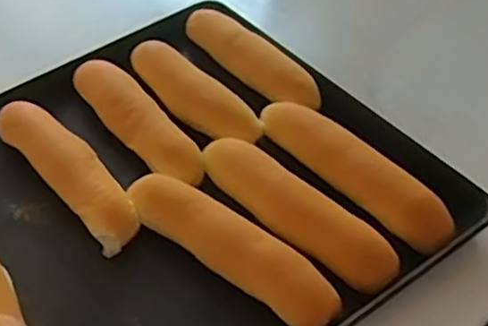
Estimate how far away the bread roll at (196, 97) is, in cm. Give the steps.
Edges: (132, 51), (255, 141)
Real size ≈ 14.8 cm
Size in pixels = sqrt((255 - 132)^2 + (141 - 51)^2) = 152 px
Focal length ≈ 630 px
Depth = focal length * real size / size in pixels = 630 * 14.8 / 152 = 61.3 cm
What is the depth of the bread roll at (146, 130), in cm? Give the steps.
Edges: (83, 64), (198, 185)
Real size ≈ 15.8 cm
Size in pixels = sqrt((198 - 83)^2 + (185 - 64)^2) = 167 px
Depth = focal length * real size / size in pixels = 630 * 15.8 / 167 = 59.6 cm
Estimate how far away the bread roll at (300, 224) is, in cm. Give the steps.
Edges: (206, 146), (394, 278)
Real size ≈ 18.7 cm
Size in pixels = sqrt((394 - 206)^2 + (278 - 146)^2) = 230 px
Depth = focal length * real size / size in pixels = 630 * 18.7 / 230 = 51.2 cm
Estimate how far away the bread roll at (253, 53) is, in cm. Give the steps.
Edges: (190, 15), (320, 107)
Real size ≈ 16.2 cm
Size in pixels = sqrt((320 - 190)^2 + (107 - 15)^2) = 159 px
Depth = focal length * real size / size in pixels = 630 * 16.2 / 159 = 64.2 cm
